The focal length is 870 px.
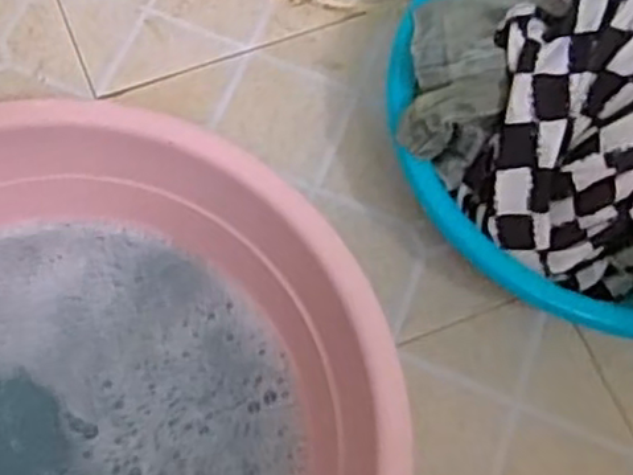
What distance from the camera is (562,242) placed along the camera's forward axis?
64.3 cm

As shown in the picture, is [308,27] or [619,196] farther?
[308,27]

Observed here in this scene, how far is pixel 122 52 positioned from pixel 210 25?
0.290 feet

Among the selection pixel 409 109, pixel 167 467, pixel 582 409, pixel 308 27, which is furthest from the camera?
pixel 308 27

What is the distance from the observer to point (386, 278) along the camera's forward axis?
0.744 metres

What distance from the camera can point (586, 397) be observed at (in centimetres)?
73.6

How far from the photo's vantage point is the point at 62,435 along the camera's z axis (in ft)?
1.938

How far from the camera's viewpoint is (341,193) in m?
0.768

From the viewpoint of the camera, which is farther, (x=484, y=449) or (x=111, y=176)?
(x=484, y=449)

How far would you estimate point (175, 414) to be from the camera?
1.995 feet

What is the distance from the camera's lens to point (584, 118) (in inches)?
24.39

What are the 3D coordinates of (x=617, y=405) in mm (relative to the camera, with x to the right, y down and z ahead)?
(238, 134, 741)

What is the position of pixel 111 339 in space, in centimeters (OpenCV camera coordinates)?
(-14.9, 7.4, 61.8)

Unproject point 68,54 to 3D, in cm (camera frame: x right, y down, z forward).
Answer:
(-23.0, -16.9, 77.6)

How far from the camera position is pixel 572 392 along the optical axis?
0.734m

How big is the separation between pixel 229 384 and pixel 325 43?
0.356 meters

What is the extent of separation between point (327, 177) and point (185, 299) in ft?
0.635

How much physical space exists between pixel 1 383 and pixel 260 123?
0.329 m

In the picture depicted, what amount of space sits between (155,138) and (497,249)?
26.0 cm

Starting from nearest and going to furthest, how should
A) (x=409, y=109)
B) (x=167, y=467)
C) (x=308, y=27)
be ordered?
(x=167, y=467) < (x=409, y=109) < (x=308, y=27)

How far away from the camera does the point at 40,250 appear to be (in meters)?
0.630

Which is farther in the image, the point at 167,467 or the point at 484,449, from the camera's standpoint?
the point at 484,449

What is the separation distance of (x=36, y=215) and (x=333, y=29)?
13.82 inches
